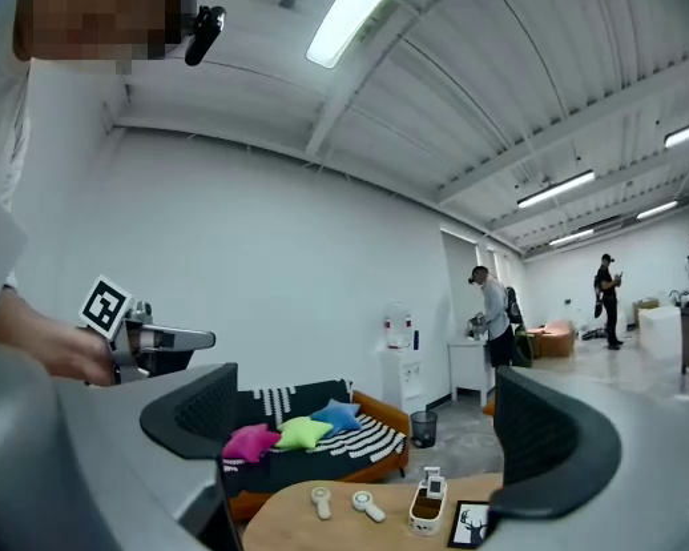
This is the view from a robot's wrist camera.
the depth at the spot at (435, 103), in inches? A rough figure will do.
I'd estimate 52 inches.
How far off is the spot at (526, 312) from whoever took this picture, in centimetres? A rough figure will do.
Looks like 401 centimetres.
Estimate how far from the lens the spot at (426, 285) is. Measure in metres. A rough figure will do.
It's roughly 2.39 metres from the lens.
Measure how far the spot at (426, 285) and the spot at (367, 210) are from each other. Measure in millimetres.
Straight line: 1169 millimetres.
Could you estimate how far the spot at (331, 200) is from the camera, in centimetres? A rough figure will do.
About 200 centimetres from the camera.
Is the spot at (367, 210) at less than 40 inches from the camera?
No.
